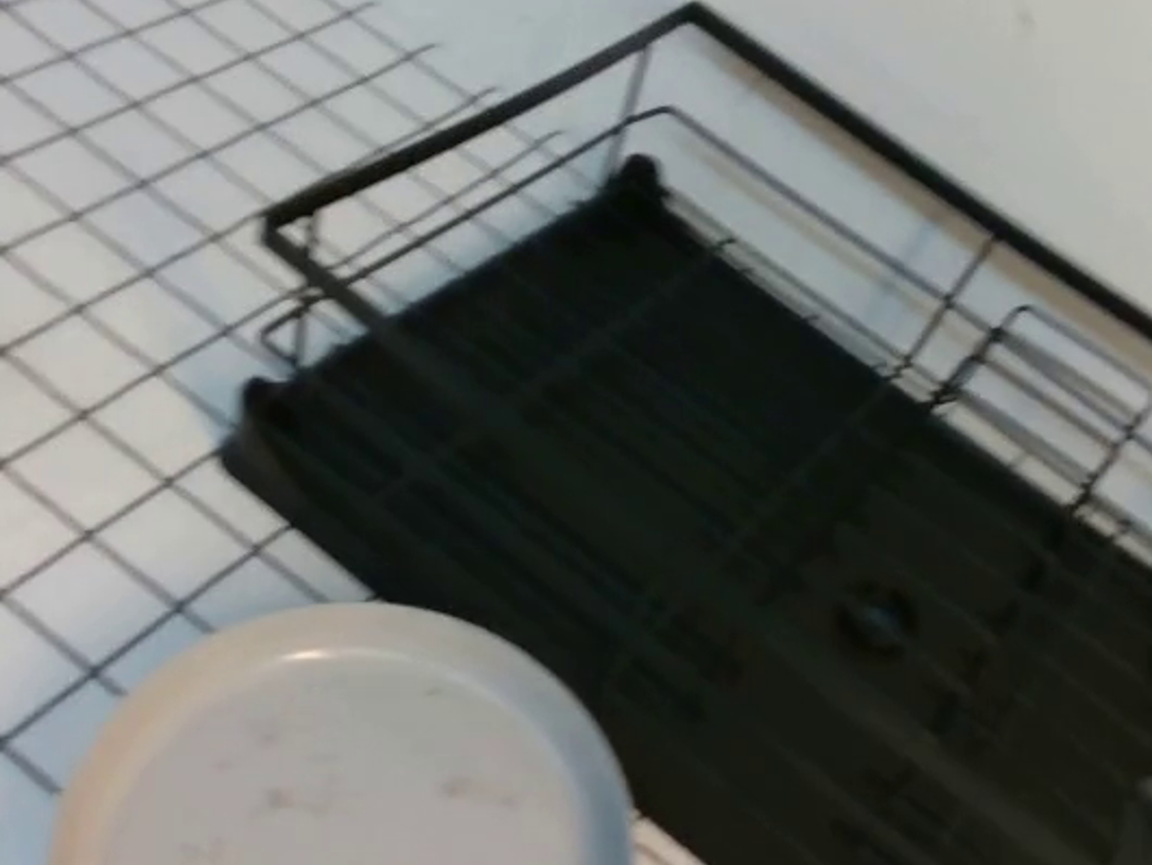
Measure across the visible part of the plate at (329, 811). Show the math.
Real span: about 19.4 cm
Opposite edges: (59, 809), (631, 809)
Span in pixels = 631 - 59 = 572 px
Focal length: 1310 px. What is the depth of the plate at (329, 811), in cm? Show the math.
Depth = focal length * real span / span in pixels = 1310 * 19.4 / 572 = 44.4 cm
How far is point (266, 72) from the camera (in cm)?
73.1
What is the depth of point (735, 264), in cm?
76.7
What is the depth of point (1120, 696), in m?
0.653
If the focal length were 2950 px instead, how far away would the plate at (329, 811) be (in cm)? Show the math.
Depth = focal length * real span / span in pixels = 2950 * 19.4 / 572 = 100.1 cm
